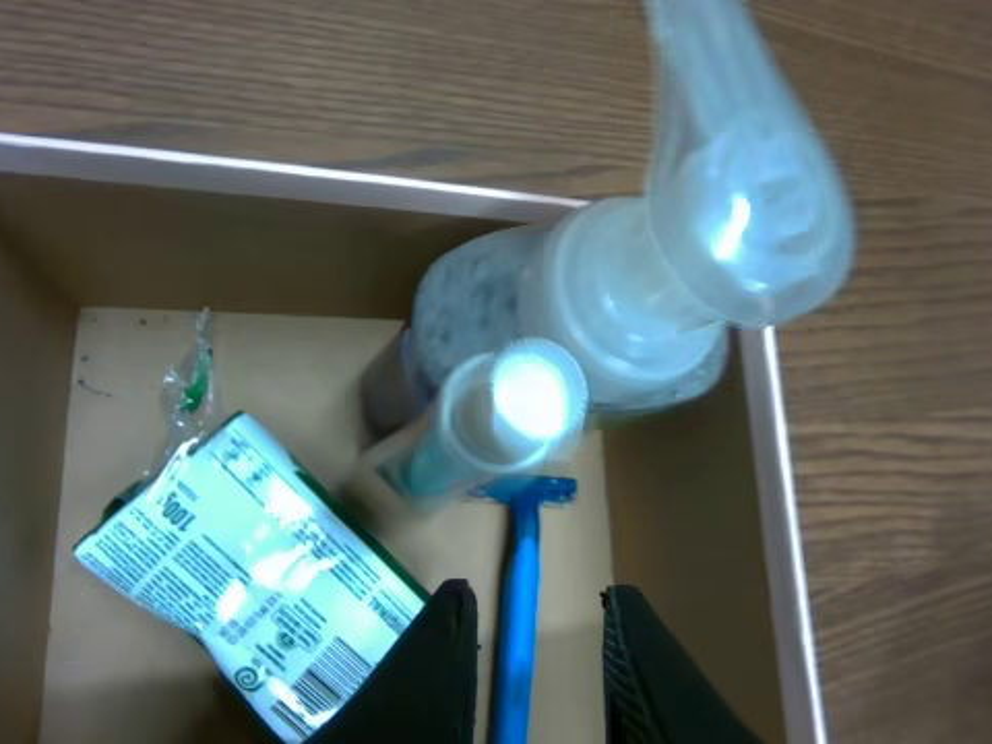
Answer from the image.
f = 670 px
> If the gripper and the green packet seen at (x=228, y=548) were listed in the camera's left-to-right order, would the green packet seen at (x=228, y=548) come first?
yes
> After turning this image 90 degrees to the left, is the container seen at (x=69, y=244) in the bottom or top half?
bottom
